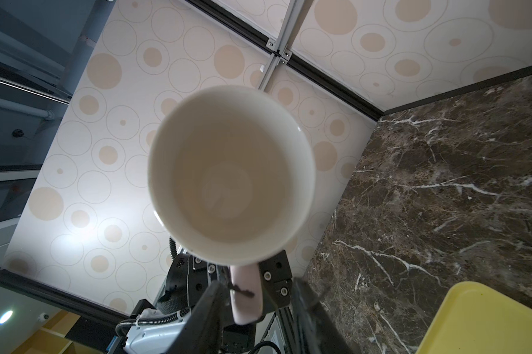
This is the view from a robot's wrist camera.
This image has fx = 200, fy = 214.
[request] Across and up/down, how far is the yellow tray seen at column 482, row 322 from where the TCP is pointing in cm?
[reply] right: 30.0, down: 19.5
[request] Along the line the hand is pointing, how far ahead of the fingertips does the yellow tray lie in cm? Number only.
[reply] 8.8
